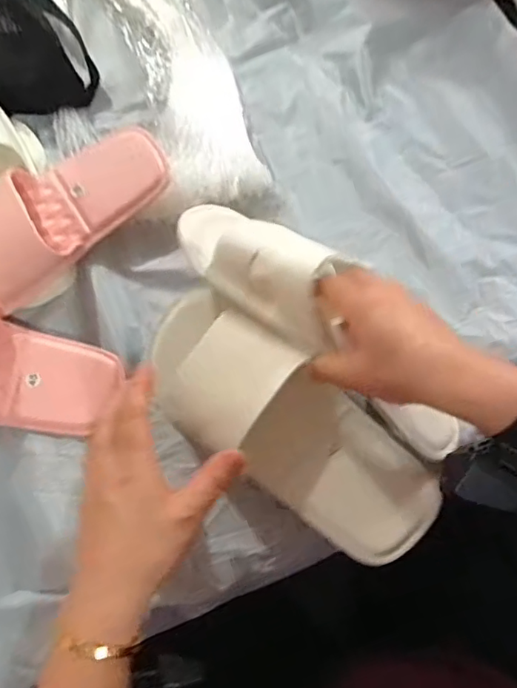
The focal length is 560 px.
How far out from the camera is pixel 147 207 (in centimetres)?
54.2

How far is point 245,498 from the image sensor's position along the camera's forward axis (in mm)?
458

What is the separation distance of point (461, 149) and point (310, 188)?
15.9cm

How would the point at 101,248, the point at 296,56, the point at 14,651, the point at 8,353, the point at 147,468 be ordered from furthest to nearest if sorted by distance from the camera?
the point at 296,56, the point at 101,248, the point at 8,353, the point at 14,651, the point at 147,468

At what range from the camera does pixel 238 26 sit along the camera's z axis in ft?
2.166

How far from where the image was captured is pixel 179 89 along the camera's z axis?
60.6 cm

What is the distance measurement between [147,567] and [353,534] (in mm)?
170

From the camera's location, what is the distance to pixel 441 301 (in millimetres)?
507

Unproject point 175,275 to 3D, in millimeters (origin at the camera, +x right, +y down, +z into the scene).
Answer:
(-77, -61, 548)

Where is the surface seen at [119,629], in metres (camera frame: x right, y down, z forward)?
(-0.081, 0.168, 0.311)

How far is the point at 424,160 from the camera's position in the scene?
1.900ft

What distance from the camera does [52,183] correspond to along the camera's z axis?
21.43 inches

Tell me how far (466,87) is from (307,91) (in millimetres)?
166

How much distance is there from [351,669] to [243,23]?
69.3cm

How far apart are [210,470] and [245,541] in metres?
0.124

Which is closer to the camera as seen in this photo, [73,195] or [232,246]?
[232,246]

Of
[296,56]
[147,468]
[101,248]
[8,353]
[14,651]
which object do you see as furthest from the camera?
[296,56]

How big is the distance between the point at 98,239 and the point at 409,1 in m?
0.427

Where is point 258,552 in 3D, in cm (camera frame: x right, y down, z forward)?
(0.0, 17.4, 44.3)

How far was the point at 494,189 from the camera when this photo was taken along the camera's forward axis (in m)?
0.564

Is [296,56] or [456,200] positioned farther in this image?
[296,56]

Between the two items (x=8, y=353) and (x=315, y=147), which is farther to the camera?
(x=315, y=147)

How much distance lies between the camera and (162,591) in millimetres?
434
